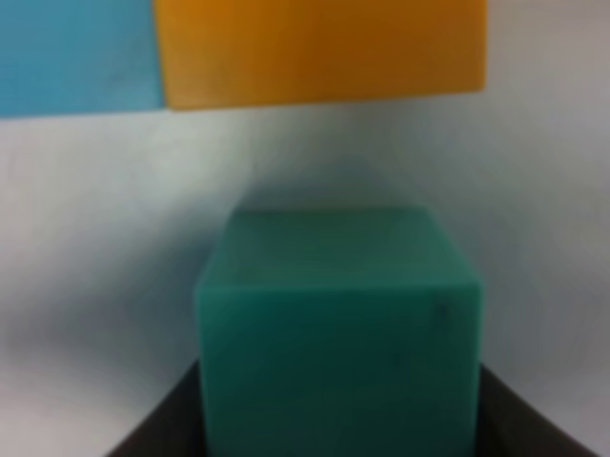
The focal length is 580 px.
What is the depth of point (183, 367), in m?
0.12
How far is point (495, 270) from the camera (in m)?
0.12
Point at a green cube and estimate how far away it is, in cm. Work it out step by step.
Pixel: (339, 334)
Edges: (199, 332), (479, 332)
Apparent size = 479 − 199 = 280 px
Physical size ≈ 4.3 cm
Depth = focal length × physical size / apparent size = 580 × 4.3 / 280 = 8.9 cm
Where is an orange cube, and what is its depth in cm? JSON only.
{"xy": [318, 48], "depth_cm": 7.5}
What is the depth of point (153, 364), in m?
0.12
